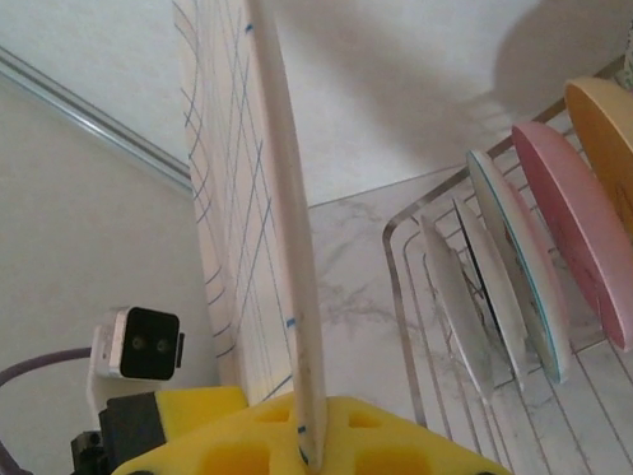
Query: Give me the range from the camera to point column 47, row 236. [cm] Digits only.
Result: 78.7
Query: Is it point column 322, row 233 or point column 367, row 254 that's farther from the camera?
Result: point column 322, row 233
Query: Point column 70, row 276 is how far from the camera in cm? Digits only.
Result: 80.1
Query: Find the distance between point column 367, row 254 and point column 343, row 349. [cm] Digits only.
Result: 14.7
